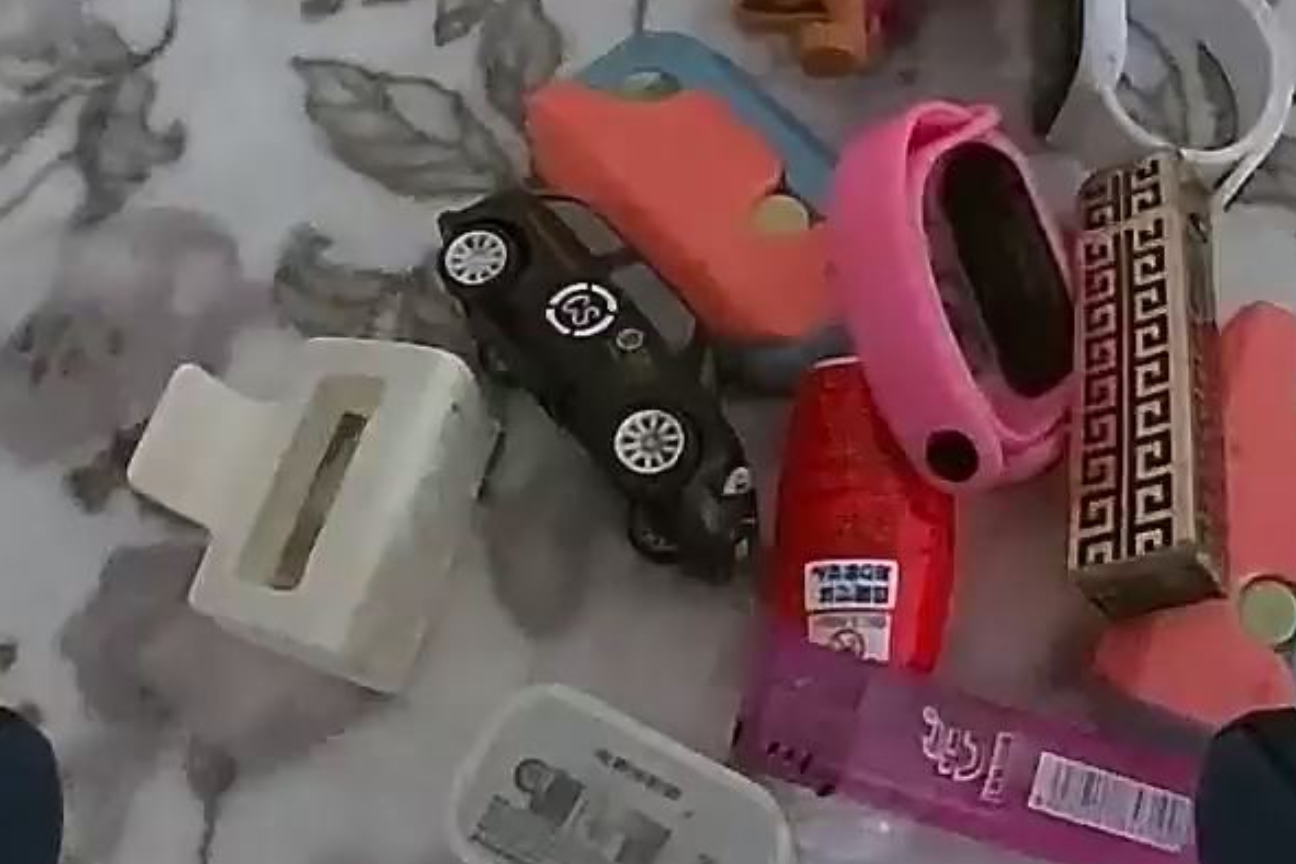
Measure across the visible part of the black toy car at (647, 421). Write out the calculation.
Real size: about 7.2 cm
Edge pixels: (471, 204), (754, 554)
Apparent size = sqrt((754 - 471)^2 + (554 - 204)^2) = 450 px
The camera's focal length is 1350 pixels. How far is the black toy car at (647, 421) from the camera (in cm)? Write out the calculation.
Depth = focal length * real size / apparent size = 1350 * 7.2 / 450 = 21.6 cm
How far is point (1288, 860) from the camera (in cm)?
8.4
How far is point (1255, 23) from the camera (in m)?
0.23
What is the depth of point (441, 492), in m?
0.21
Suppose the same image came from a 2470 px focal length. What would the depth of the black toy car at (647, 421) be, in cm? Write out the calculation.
Depth = focal length * real size / apparent size = 2470 * 7.2 / 450 = 39.5 cm
